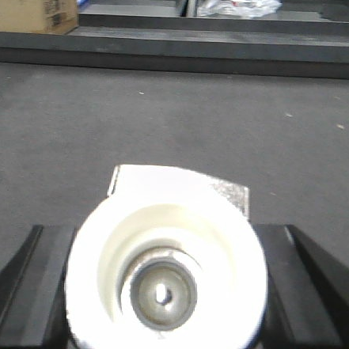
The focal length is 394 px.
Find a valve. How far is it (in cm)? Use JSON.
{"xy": [164, 273], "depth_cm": 10.3}
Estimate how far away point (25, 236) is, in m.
0.54
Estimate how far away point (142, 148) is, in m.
0.71
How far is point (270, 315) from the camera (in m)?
0.12
